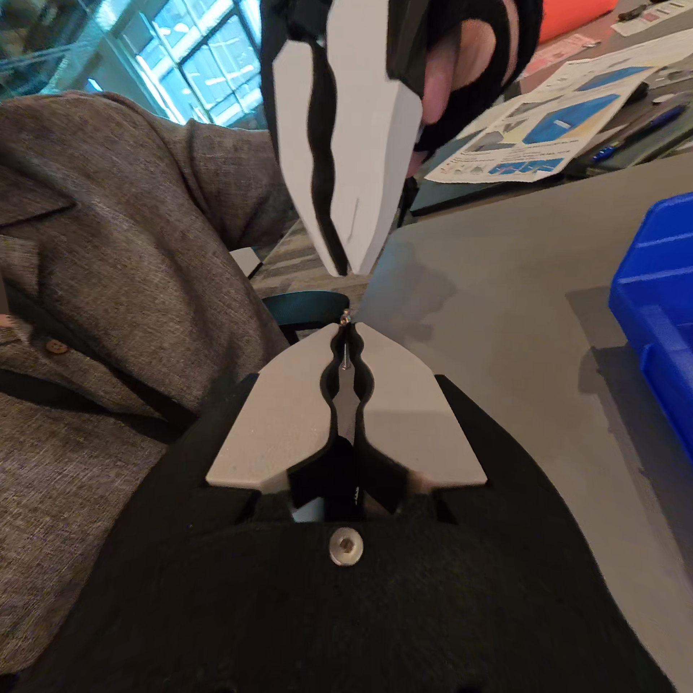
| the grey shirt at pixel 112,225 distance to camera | 26.3 cm |
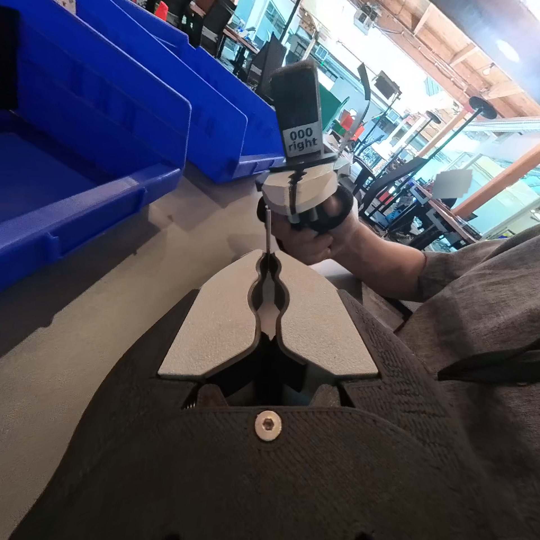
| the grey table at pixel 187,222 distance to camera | 25.2 cm |
